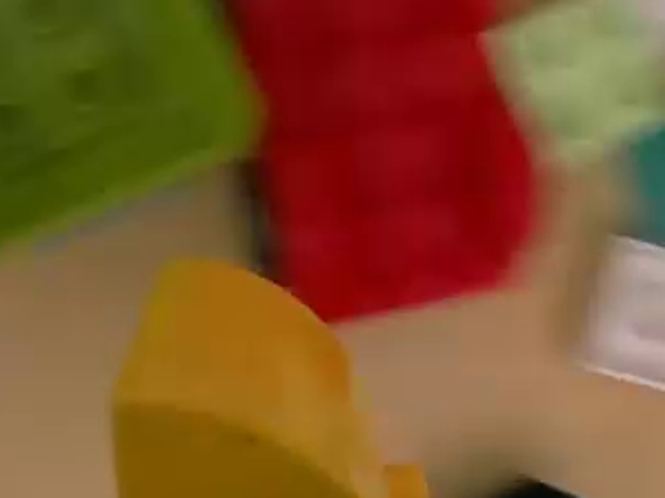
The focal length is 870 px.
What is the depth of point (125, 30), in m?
0.187
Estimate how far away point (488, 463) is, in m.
0.227
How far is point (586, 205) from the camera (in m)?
0.224
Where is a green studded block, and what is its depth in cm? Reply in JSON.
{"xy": [581, 63], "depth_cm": 20.4}
